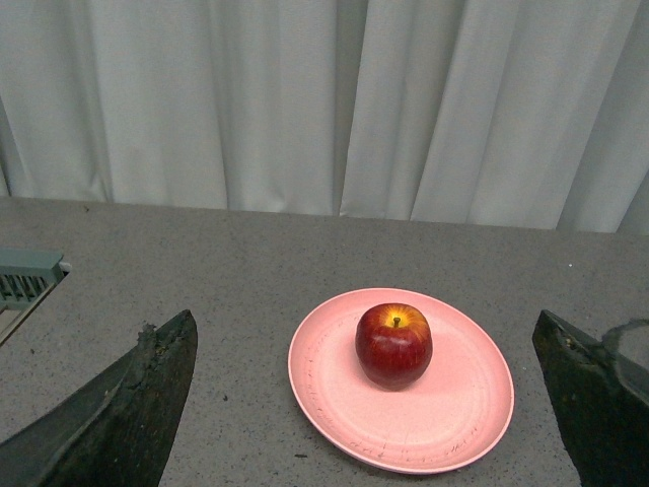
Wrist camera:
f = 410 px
The apple near [392, 330] is approximately 7cm in width.
By my estimate, the plate near [433, 426] is 38cm from the camera.
